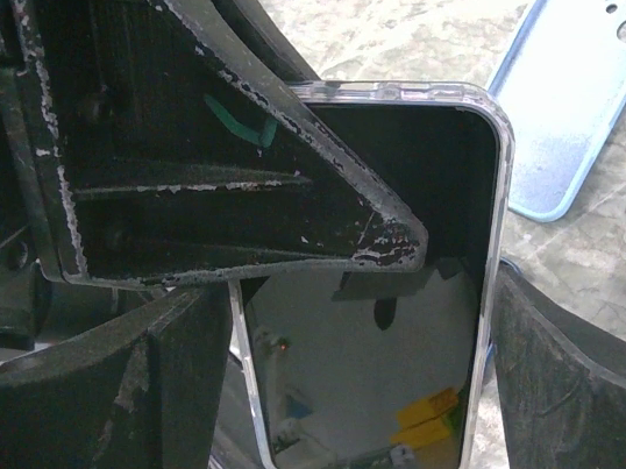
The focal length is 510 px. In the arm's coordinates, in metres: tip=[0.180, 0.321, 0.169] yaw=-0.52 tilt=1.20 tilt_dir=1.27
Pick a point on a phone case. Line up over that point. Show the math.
Phone case: at (568, 72)
Going straight down, the gripper lands at: (364, 276)
Offset right in the picture ≈ 0.044 m
Offset up in the picture ≈ 0.133 m
Picture right, in the arm's axes = (cos(yaw), sin(yaw)) = (cos(-0.52), sin(-0.52)) = (0.868, -0.497)
Picture up, in the arm's axes = (-sin(yaw), cos(yaw)) = (0.497, 0.868)
Move = offset right × picture right + offset up × picture up = 0.044 × (0.868, -0.497) + 0.133 × (0.497, 0.868) = (0.104, 0.094) m
Target = tip + move = (0.180, 0.321) + (0.104, 0.094) = (0.284, 0.415) m
Length of the move = √(0.104² + 0.094²) = 0.140 m
Lined up before moving (within 0.02 m)? 0.140 ≥ 0.02, so no
